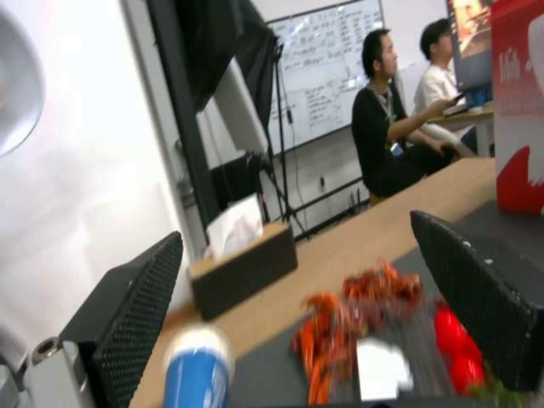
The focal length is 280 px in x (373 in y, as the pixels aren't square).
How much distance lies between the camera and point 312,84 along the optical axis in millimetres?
2654

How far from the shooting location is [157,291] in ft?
0.321

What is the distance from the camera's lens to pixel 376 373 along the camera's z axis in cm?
29.8

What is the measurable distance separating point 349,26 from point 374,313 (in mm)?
2894

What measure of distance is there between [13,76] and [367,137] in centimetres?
199.4

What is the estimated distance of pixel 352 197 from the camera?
317.2 cm

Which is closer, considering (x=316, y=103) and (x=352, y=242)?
(x=352, y=242)

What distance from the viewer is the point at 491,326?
3.01 inches

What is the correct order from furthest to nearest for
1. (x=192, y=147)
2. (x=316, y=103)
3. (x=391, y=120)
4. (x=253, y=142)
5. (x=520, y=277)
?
(x=316, y=103)
(x=391, y=120)
(x=253, y=142)
(x=192, y=147)
(x=520, y=277)

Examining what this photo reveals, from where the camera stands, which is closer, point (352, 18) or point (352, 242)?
point (352, 242)

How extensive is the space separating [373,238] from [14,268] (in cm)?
73.1

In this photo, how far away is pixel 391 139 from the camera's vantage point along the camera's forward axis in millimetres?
1907

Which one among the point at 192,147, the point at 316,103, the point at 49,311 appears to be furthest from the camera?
the point at 316,103

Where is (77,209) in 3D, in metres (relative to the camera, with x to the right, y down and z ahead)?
(-0.390, 0.005, 0.556)

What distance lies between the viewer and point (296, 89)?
2.602m

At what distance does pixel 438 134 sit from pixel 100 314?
200.0 cm

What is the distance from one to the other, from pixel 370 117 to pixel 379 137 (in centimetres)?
12.9

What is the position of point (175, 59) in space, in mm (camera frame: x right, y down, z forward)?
(-255, -296, 742)

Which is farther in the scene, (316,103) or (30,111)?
(316,103)

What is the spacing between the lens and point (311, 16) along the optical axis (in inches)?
104.09

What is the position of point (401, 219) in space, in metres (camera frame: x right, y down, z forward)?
(0.307, 0.022, 0.652)

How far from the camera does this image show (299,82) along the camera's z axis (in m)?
2.610

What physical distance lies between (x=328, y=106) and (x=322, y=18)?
63.6 centimetres
